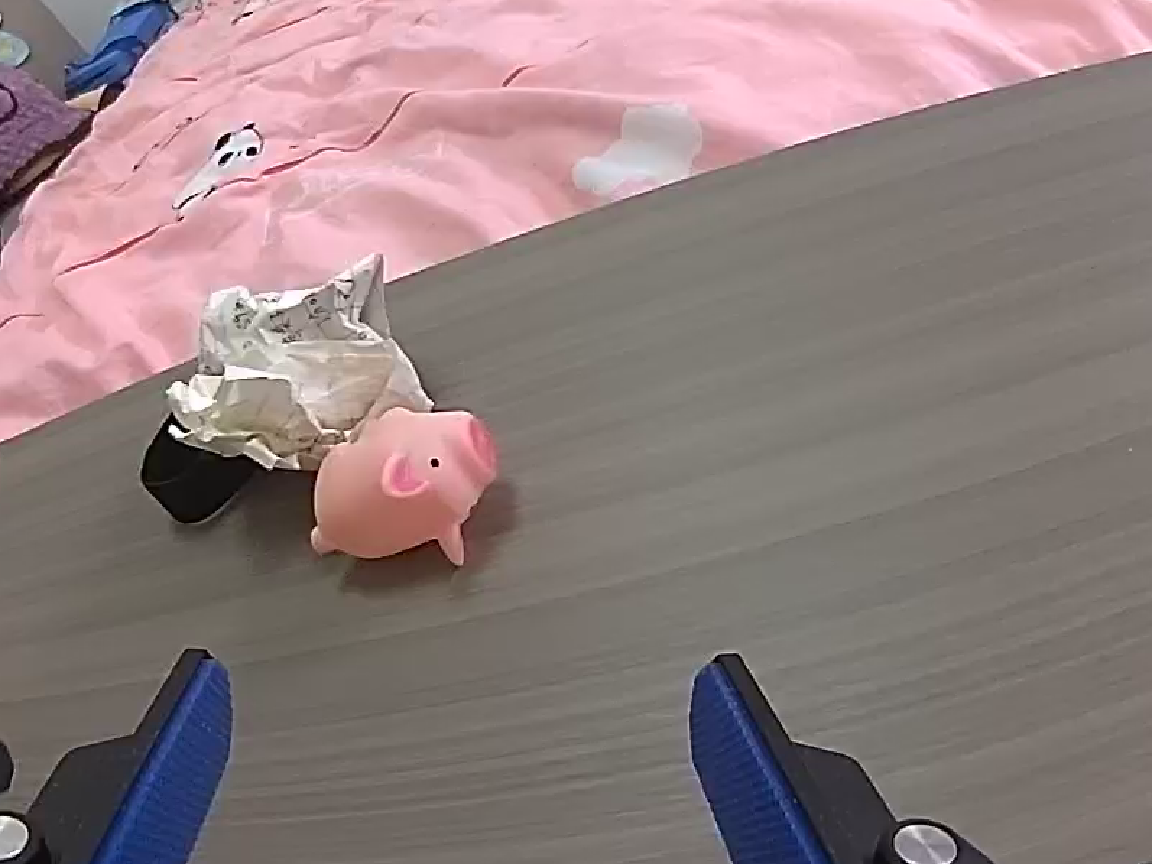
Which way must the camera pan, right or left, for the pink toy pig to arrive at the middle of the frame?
left
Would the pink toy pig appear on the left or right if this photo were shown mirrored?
right
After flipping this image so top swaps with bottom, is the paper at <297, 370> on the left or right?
left
